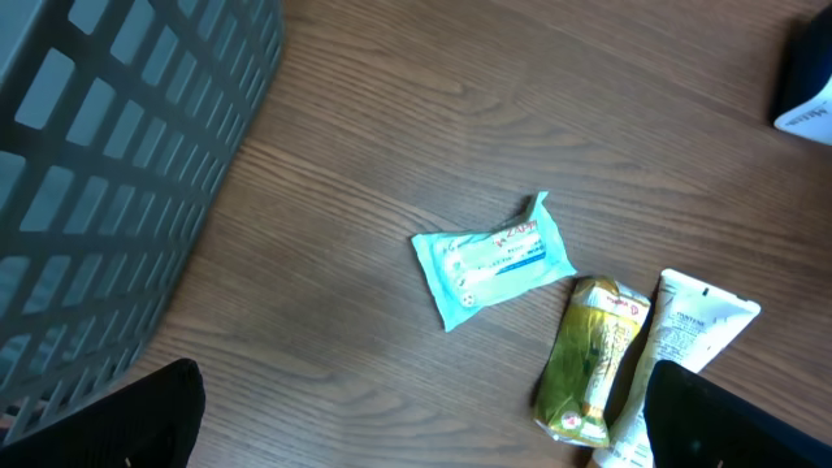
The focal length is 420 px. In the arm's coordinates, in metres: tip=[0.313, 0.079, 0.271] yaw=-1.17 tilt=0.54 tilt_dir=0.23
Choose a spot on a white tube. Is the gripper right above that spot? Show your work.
White tube: at (703, 316)
Spot straight below the gripper: (383, 298)
Gap right in the image ≈ 0.271 m
Gap up in the image ≈ -0.013 m
Image right, in the arm's axes = (cos(yaw), sin(yaw)) = (cos(-1.17), sin(-1.17)) = (0.390, -0.921)
Image up, in the arm's axes = (-sin(yaw), cos(yaw)) = (0.921, 0.390)
Move = gap right × image right + gap up × image up = 0.271 × (0.390, -0.921) + (-0.013) × (0.921, 0.390) = (0.094, -0.255) m
Target = tip + move = (0.313, 0.079) + (0.094, -0.255) = (0.407, -0.176) m
Length of the move = √(0.094² + (-0.255)²) = 0.272 m
Lined up (within 0.02 m)? 0.272 ≥ 0.02, so no
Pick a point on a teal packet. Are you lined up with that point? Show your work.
Teal packet: at (484, 267)
Spot straight below the gripper: (383, 298)
Gap right in the image ≈ 0.082 m
Gap up in the image ≈ 0.028 m
Image right, in the arm's axes = (cos(yaw), sin(yaw)) = (cos(-1.17), sin(-1.17)) = (0.390, -0.921)
Image up, in the arm's axes = (-sin(yaw), cos(yaw)) = (0.921, 0.390)
Move = gap right × image right + gap up × image up = 0.082 × (0.390, -0.921) + 0.028 × (0.921, 0.390) = (0.058, -0.065) m
Target = tip + move = (0.313, 0.079) + (0.058, -0.065) = (0.371, 0.014) m
Length of the move = √(0.058² + (-0.065)²) = 0.087 m
Lined up (within 0.02 m)? 0.087 ≥ 0.02, so no
